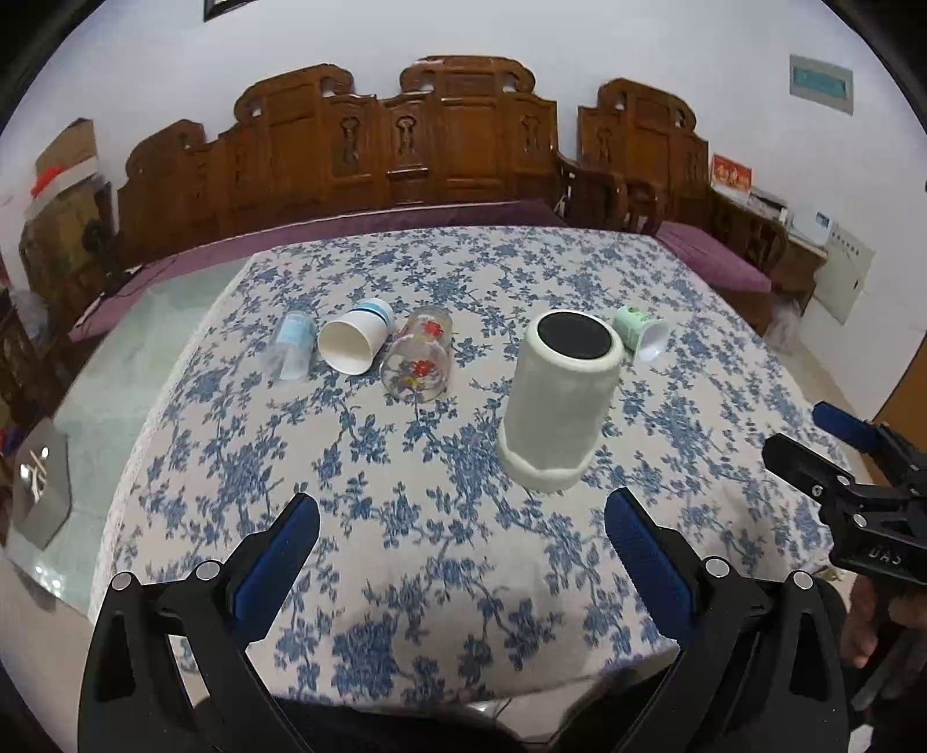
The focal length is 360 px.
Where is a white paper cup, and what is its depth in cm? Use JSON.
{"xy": [352, 338], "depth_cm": 36.9}
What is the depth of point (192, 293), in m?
0.588
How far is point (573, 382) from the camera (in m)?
0.217
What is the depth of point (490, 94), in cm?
101.7
